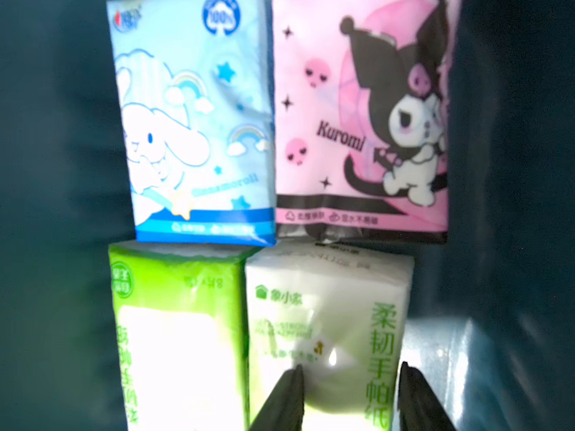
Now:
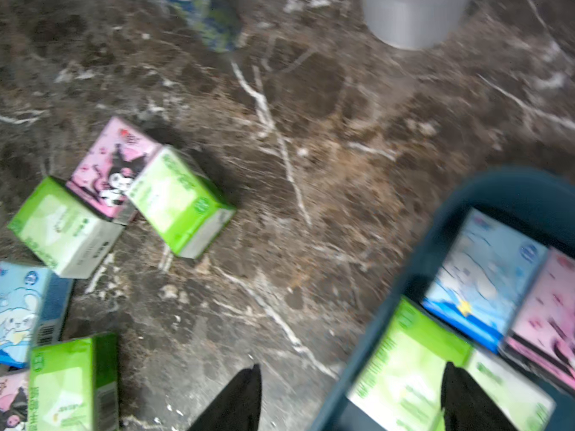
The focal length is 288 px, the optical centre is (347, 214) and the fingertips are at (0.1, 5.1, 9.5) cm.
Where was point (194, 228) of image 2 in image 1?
out of view
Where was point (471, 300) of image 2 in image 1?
[183, 185]
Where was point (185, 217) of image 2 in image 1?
out of view
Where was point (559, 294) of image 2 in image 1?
[314, 61]
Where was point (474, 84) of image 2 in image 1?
out of view
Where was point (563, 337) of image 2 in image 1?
[354, 144]
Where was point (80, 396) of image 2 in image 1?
out of view
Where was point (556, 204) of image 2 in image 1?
out of view
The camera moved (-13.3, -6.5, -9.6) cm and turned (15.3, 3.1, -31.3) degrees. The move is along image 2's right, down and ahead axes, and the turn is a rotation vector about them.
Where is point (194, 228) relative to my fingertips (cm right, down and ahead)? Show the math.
Match in image 1: out of view, so can't triangulate
Depth ≈ 22.1 cm
Right of the camera = (x - centre x) * depth / focal length = (194 - 347) * 22.1 / 288 = -11.7 cm
Down from the camera = (y - centre y) * depth / focal length = (228 - 214) * 22.1 / 288 = 1.1 cm
Offset = (right, down, depth) - fingertips = (-11.7, 1.1, 22.1) - (0.1, 5.1, 9.5) = (-11.8, -4.0, 12.6) cm
Between the fingers? no
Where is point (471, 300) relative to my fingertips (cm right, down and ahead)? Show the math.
Match in image 1: (183, 185)
Lens distortion: small
Corrected for the turn = (183, 185) rotated by (-15.3, -3.1, 31.3) degrees = (187, 173)
Shift in x = 187 - 471 = -284 px
Pixels from centre = 187 - 347 = -160 px
Depth = (focal length * move right - pixels from centre * move ahead) / shift = (288 * (-13.3) - (-160) * (-9.6)) / (-284) = (-3830.4 - 1536) / (-284) = -5366.4 / (-284) = 18.9 cm
Right of the camera ≈ 8.1 cm
Down from the camera ≈ 5.3 cm
Offset = (right, down, depth) - fingertips = (8.1, 5.3, 18.9) - (0.1, 5.1, 9.5) = (8.0, 0.2, 9.4) cm
Between the fingers? no
